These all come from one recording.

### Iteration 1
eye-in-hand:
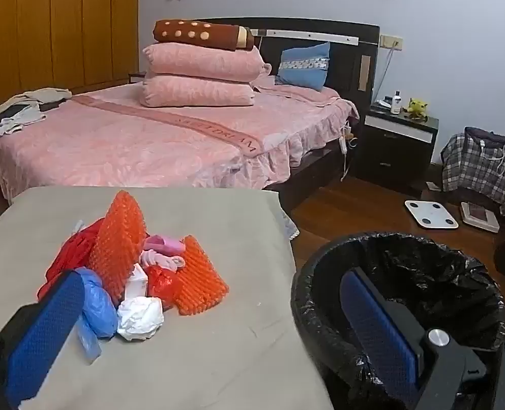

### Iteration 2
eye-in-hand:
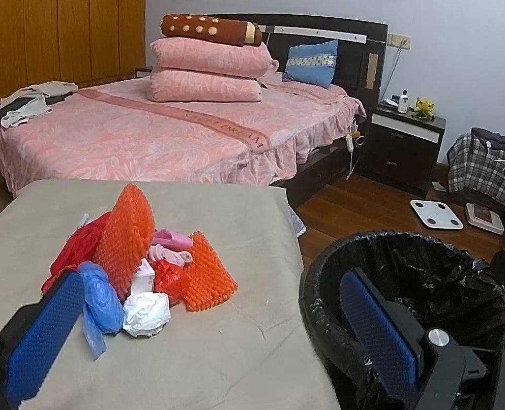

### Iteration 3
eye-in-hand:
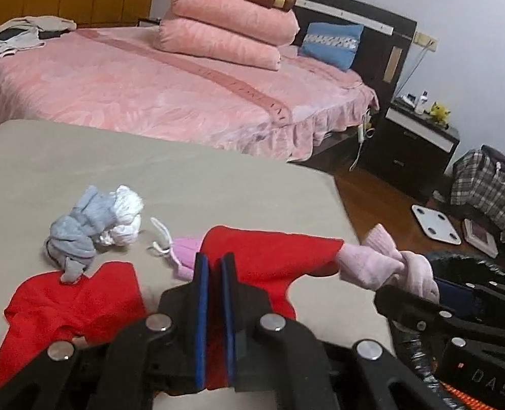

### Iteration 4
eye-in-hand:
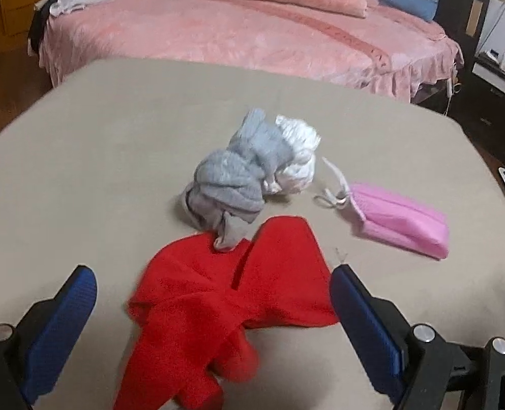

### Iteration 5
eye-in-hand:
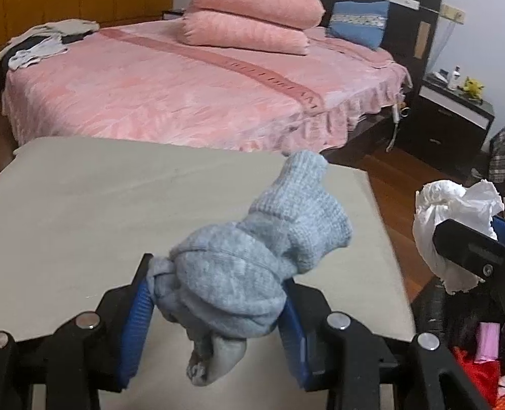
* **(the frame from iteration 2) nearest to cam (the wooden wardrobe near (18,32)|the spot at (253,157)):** The spot at (253,157).
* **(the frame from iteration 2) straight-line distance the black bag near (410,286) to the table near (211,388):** 42 cm.
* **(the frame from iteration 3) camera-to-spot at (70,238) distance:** 22 cm.
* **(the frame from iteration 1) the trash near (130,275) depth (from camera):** 32 cm.
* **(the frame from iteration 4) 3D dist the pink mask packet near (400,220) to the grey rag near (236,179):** 13 cm.
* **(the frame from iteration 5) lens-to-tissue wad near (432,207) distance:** 15 cm.
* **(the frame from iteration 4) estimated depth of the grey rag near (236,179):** 17 cm.
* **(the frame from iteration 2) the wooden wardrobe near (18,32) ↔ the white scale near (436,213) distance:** 379 cm.
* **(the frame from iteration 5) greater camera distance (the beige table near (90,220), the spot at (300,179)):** The beige table near (90,220).
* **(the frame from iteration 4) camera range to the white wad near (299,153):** 20 cm.
